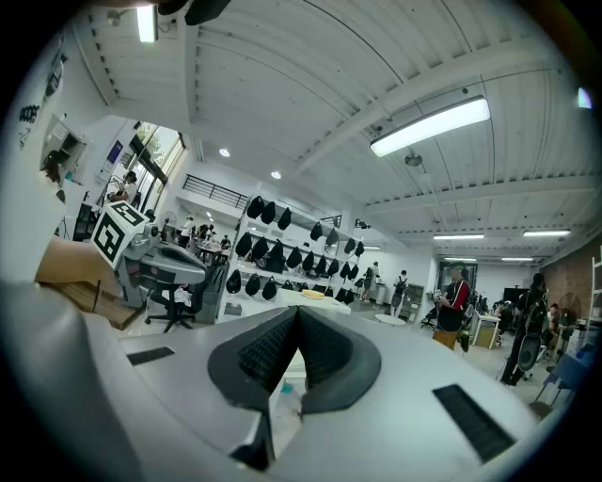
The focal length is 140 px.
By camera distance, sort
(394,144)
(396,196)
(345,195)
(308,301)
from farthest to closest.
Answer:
(345,195)
(396,196)
(394,144)
(308,301)

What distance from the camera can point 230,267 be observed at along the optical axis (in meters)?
1.40

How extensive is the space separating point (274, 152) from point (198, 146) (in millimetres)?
6266

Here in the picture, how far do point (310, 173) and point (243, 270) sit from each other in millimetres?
2149

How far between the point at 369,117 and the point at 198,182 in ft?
28.76

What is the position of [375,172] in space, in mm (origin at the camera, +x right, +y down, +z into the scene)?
(1257, -1130, 2122)

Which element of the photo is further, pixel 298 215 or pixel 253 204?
pixel 298 215

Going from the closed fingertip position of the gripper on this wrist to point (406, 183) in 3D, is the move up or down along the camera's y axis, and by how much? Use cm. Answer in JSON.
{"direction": "up", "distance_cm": 104.1}

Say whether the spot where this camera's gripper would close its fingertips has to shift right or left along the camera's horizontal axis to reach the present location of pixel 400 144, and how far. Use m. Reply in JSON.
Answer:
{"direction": "right", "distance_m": 0.994}

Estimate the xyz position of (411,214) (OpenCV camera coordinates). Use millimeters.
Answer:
(2693, -622, 2954)

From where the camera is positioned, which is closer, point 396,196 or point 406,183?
point 406,183

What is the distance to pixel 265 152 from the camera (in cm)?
226.8

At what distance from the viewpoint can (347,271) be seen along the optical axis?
7.374 feet

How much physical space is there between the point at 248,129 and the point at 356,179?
2.06m

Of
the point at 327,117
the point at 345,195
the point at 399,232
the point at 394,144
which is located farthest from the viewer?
the point at 399,232

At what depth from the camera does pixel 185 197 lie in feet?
20.95

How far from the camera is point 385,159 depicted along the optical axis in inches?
69.90

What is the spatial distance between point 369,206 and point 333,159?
1671mm

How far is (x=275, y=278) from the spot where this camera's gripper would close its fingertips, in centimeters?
162.3

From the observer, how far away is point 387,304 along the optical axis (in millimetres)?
4761

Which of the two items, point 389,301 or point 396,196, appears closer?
point 396,196

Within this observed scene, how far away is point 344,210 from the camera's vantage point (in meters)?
3.20

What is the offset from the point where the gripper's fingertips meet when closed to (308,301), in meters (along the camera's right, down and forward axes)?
(0.046, 0.307, 0.679)

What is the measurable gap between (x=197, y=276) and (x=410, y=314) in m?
5.90

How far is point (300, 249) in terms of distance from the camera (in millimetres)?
1846

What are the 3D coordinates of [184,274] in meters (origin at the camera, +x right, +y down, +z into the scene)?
(-0.179, 0.054, 0.180)

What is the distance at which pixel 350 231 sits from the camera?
3074mm
